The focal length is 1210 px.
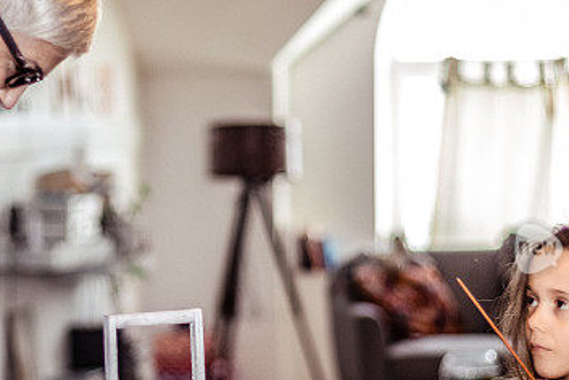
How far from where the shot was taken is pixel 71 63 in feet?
20.0

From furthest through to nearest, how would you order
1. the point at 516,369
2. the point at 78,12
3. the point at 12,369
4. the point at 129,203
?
the point at 129,203 → the point at 12,369 → the point at 516,369 → the point at 78,12

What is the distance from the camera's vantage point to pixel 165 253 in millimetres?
7622

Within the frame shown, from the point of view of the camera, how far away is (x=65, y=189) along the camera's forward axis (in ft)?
18.7

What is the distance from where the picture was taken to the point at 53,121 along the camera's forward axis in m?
5.92

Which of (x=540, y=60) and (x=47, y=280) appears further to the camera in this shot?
(x=540, y=60)

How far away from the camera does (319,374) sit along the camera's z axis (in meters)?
7.10

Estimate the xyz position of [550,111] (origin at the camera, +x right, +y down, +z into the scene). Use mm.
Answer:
(1572, -460, 7262)

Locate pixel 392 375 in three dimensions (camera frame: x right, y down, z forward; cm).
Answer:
(51, 87, 565)

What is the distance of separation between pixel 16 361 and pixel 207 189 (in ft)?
7.44

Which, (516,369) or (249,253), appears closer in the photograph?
(516,369)

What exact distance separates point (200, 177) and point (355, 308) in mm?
2225

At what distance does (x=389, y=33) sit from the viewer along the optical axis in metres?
7.73

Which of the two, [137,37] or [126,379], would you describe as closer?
[126,379]

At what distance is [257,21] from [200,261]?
5.06 ft

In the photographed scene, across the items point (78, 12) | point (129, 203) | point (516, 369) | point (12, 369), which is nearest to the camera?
point (78, 12)

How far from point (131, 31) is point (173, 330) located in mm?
1853

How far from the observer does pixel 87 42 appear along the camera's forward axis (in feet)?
5.02

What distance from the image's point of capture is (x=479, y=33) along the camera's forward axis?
7.58m

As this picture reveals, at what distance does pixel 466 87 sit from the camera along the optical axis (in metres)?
7.49

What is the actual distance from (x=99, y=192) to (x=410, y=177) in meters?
2.38

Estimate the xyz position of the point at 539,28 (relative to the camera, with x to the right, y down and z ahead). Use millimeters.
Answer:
(1537, -976, 7439)

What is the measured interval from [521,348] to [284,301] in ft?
17.3
